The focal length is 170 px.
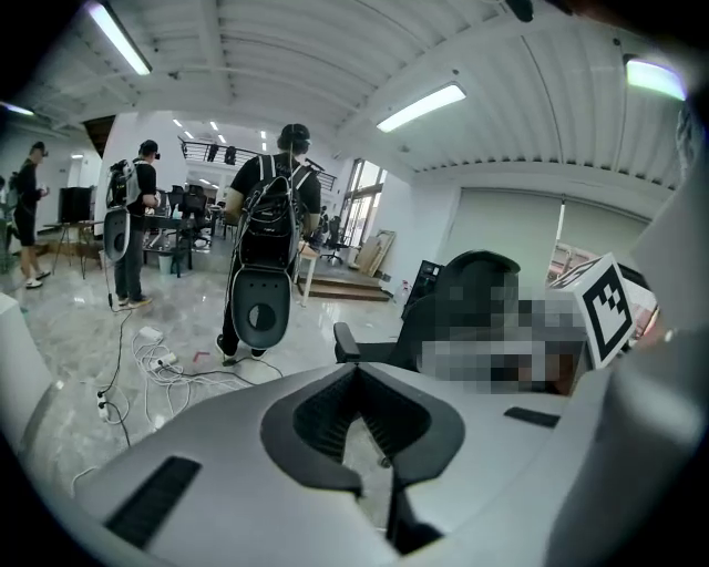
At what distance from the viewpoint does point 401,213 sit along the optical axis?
361.6 cm

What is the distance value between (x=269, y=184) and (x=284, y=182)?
71mm

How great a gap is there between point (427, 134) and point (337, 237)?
2997 millimetres

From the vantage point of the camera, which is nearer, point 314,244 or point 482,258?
point 482,258

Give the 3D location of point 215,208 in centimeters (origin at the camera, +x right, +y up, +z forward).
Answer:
(-345.7, 185.8, 328.2)

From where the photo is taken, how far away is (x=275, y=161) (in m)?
0.763

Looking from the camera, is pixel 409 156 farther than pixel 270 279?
Yes

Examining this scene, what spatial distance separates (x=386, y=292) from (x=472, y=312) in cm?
337.5

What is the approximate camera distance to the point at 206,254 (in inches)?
87.73

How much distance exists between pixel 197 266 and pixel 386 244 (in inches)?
150.38

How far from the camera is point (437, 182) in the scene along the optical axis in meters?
2.810

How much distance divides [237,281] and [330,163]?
7.970m

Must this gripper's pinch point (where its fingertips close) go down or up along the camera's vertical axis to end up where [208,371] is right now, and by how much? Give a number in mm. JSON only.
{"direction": "down", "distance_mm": 569}

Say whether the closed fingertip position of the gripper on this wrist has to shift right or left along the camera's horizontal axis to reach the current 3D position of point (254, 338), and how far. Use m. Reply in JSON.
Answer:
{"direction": "left", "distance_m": 0.558}

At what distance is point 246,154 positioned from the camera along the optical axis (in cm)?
528.9

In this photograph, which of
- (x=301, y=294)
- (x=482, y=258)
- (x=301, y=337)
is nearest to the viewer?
(x=482, y=258)

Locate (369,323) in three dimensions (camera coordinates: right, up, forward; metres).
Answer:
(0.214, -0.571, 2.287)

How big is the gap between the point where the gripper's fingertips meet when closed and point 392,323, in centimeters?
248.3

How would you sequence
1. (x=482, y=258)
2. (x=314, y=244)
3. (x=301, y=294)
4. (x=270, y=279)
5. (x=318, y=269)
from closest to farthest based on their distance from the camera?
(x=482, y=258) → (x=270, y=279) → (x=301, y=294) → (x=318, y=269) → (x=314, y=244)

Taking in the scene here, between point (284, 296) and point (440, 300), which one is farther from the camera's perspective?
point (284, 296)

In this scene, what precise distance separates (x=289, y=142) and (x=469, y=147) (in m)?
2.567

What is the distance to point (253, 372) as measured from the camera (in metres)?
1.036

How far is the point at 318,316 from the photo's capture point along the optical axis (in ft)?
6.981

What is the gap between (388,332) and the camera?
2.176 metres

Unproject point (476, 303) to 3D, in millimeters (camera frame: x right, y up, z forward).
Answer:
(331, -57, 393)

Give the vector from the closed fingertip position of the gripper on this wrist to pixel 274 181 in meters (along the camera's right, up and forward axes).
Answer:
(-0.394, 0.547, 0.584)

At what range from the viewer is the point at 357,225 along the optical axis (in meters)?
5.740
